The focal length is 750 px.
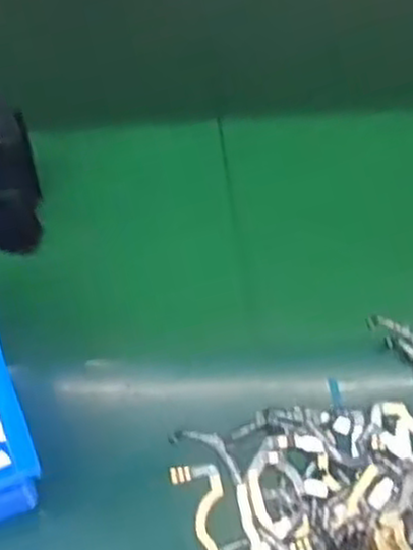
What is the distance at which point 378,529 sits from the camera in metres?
0.272

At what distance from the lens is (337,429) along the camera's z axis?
0.956 ft

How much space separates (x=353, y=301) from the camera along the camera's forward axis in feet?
1.368

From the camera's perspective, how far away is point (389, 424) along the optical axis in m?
0.295

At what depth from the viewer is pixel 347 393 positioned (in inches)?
11.77

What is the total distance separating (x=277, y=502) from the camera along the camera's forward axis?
0.278 meters

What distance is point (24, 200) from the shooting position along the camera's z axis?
1.151ft

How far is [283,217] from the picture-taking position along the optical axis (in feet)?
1.323

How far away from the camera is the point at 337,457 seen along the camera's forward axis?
0.284 metres
